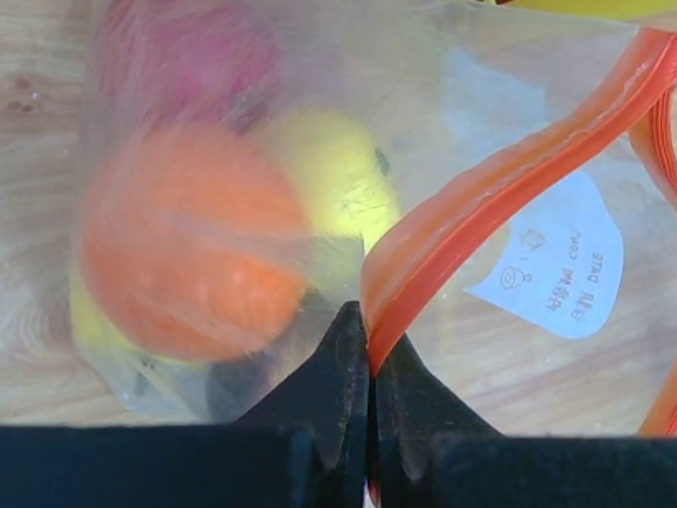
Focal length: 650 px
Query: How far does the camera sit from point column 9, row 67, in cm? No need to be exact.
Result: 30
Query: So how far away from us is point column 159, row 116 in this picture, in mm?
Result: 306
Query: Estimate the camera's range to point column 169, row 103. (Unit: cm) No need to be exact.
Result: 31
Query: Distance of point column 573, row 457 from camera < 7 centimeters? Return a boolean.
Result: True
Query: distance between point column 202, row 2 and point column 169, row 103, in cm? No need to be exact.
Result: 6
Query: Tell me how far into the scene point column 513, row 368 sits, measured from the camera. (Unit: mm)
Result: 419
